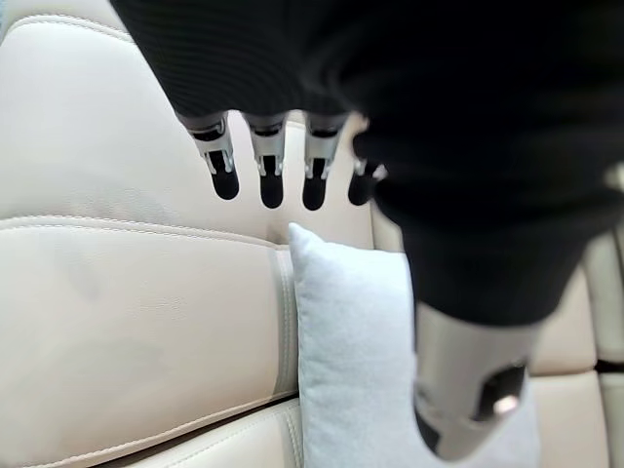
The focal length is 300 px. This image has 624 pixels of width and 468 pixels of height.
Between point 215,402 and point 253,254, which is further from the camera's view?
point 253,254

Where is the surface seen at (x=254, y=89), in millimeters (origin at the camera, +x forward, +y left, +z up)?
(71, 14, 38)

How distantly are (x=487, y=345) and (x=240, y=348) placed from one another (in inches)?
13.35

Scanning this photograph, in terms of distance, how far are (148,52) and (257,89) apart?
0.024 meters

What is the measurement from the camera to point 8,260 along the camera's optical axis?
0.242 meters

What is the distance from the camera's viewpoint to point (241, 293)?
1.226 ft

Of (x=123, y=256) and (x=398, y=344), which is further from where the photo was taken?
(x=398, y=344)

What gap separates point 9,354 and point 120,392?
0.087m

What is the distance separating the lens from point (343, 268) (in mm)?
388

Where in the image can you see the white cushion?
[361,341]

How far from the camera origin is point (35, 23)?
274 millimetres

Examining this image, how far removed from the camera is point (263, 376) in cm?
38.7

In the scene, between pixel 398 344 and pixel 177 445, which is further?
pixel 398 344

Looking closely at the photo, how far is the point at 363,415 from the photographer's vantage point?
354mm

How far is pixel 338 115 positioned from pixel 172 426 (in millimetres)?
338

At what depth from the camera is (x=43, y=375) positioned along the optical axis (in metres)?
0.240

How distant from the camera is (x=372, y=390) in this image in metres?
0.358

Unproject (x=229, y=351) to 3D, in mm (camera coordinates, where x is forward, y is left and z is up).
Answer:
(353, 102, -115)
